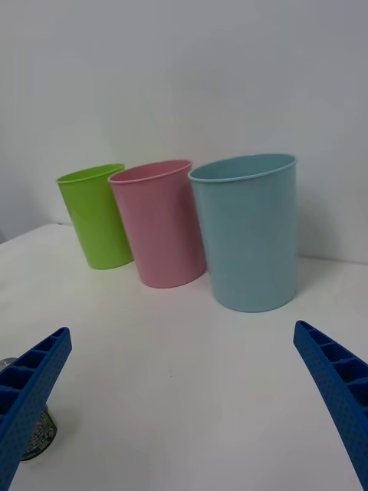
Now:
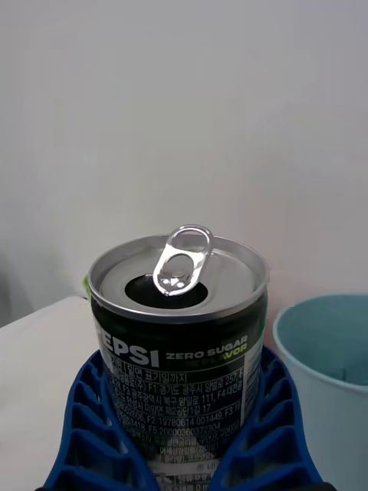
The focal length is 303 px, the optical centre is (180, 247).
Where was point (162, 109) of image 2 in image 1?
[107, 31]
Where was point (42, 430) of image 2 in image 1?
[33, 296]
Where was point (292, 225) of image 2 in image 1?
[211, 120]
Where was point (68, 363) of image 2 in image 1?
[48, 262]
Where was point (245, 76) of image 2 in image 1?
out of view
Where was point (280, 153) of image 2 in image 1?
[198, 60]
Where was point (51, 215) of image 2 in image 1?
[19, 148]
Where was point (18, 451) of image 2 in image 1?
[17, 308]
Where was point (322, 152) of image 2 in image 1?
[226, 56]
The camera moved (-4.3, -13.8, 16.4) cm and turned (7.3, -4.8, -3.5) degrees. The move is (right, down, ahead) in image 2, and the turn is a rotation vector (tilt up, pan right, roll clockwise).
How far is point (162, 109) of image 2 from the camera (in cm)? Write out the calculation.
In image 1: (107, 31)
Lens distortion: too large to triangulate
Depth ≈ 54.5 cm
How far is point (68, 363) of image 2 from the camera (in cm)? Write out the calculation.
In image 1: (48, 262)
Lens distortion: small
Without the rotation = (48, 262) rotated by (-7.3, 4.8, 3.5) degrees = (74, 293)
Disparity in y = 293 - 363 = -70 px
Pixels from centre = 293 - 247 = 46 px
Depth = (focal length × move down - pixels from centre × move ahead) / disparity = (303 × (-13.8) - 46 × 16.4) / (-70) = (-4181.4 - 754.4) / (-70) = -4935.8 / (-70) = 70.5 cm
